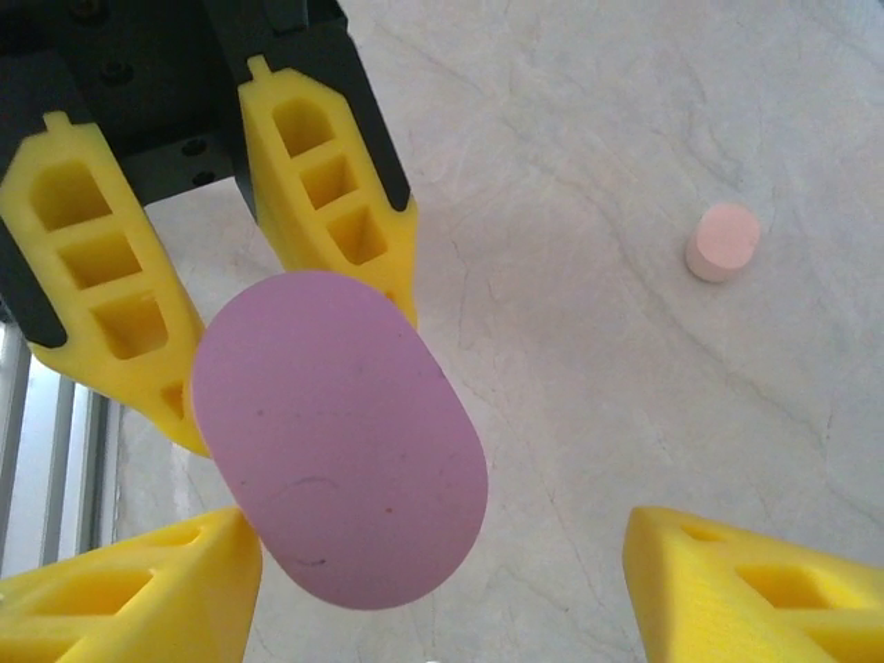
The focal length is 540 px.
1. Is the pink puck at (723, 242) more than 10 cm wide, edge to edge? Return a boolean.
False
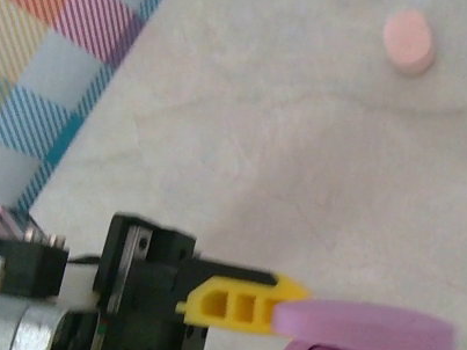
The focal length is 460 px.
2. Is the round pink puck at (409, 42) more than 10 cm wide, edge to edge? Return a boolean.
False
